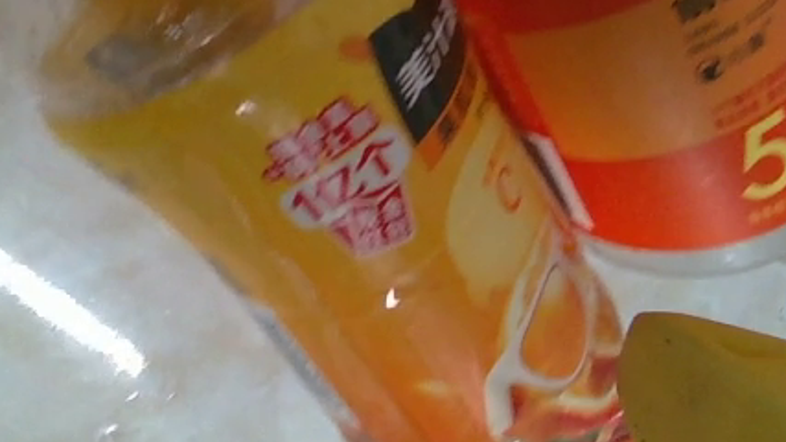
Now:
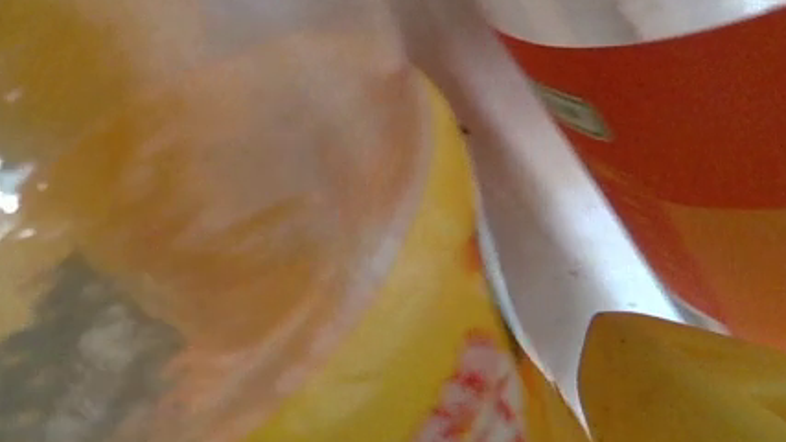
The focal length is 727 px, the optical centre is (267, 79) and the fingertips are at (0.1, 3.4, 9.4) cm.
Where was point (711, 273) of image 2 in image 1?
[531, 93]
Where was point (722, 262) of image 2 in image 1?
[536, 76]
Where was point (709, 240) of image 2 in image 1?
[528, 63]
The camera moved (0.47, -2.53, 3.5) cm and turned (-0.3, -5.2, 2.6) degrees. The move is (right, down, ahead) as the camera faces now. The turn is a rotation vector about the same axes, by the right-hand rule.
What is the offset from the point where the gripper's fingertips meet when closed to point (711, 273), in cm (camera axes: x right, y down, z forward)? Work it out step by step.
Same point in image 1: (531, 93)
Lens distortion: small
Corrected for the turn = (531, 93) rotated by (0.3, 5.2, -2.6) degrees = (609, 76)
Disparity in y = 76 − 273 = -197 px
Pixels from centre = 76 − 79 = -3 px
Depth = (focal length × move down − pixels from centre × move ahead) ÷ disparity = (727 × (-2.53) − (-3) × 3.5) ÷ (-197) = (-1839.31 − (-10.5)) ÷ (-197) = -1828.81 ÷ (-197) = 9.3 cm
Right of the camera = (x − centre x) × depth ÷ focal length = (711 − 267) × 9.3 ÷ 727 = 5.7 cm
Down from the camera = (y − centre y) × depth ÷ focal length = (273 − 79) × 9.3 ÷ 727 = 2.5 cm
From the fingertips = (right, down, depth) − fingertips = (5.7, 2.5, 9.3) − (0.1, 3.4, 9.4) = (5.6, -0.9, -0.1) cm
Between the fingers? no
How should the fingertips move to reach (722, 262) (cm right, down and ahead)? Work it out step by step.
Same point in image 1: (536, 76)
Lens distortion: small
Corrected for the turn = (536, 76) rotated by (0.3, 5.2, -2.6) degrees = (613, 58)
Disparity in y = 58 − 262 = -204 px
Pixels from centre = 58 − 79 = -21 px
Depth = (focal length × move down − pixels from centre × move ahead) ÷ disparity = (727 × (-2.53) − (-21) × 3.5) ÷ (-204) = (-1839.31 − (-73.5)) ÷ (-204) = -1765.81 ÷ (-204) = 8.7 cm
Right of the camera = (x − centre x) × depth ÷ focal length = (722 − 267) × 8.7 ÷ 727 = 5.4 cm
Down from the camera = (y − centre y) × depth ÷ focal length = (262 − 79) × 8.7 ÷ 727 = 2.2 cm
From the fingertips = (right, down, depth) − fingertips = (5.4, 2.2, 8.7) − (0.1, 3.4, 9.4) = (5.3, -1.2, -0.7) cm
Between the fingers? no
